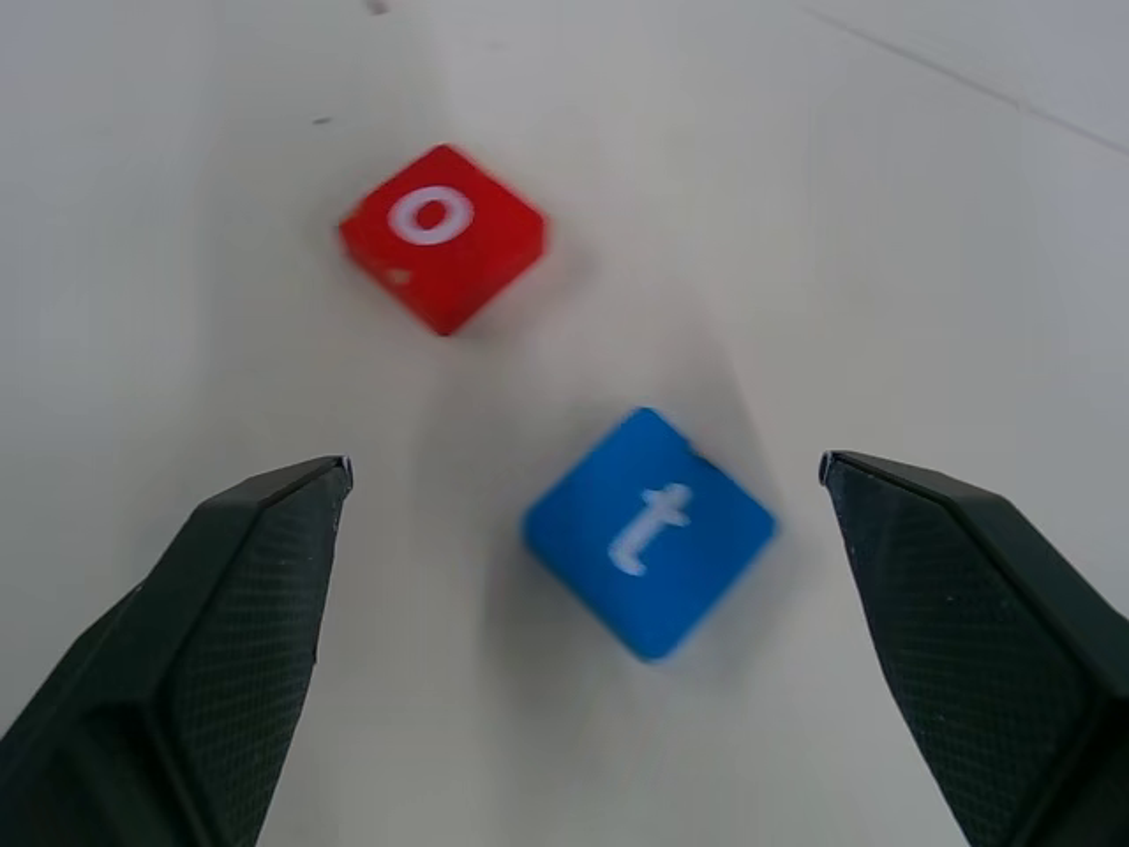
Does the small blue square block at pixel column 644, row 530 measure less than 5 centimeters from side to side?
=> yes
